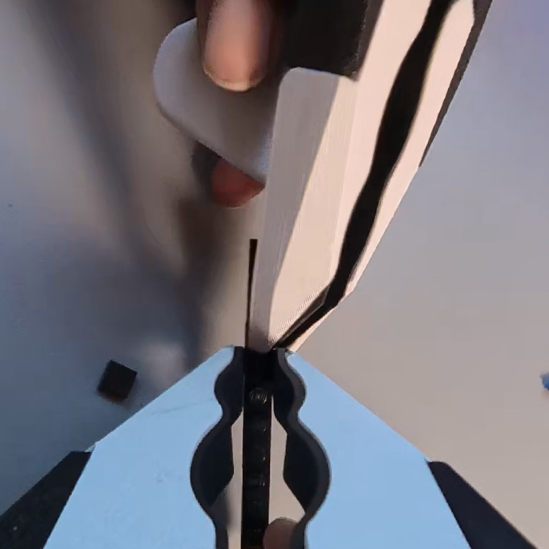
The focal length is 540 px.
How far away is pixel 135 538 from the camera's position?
0.071 m

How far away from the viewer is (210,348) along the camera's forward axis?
162mm

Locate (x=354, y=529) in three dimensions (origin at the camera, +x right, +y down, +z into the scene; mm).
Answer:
(12, 38, 74)

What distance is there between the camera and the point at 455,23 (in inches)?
6.07

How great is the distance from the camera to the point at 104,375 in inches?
5.47

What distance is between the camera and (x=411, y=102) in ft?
0.494

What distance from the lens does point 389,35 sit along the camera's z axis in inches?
4.75

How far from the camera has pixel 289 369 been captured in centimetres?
12.1

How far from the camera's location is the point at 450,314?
22.9 cm

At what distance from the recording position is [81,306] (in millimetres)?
145
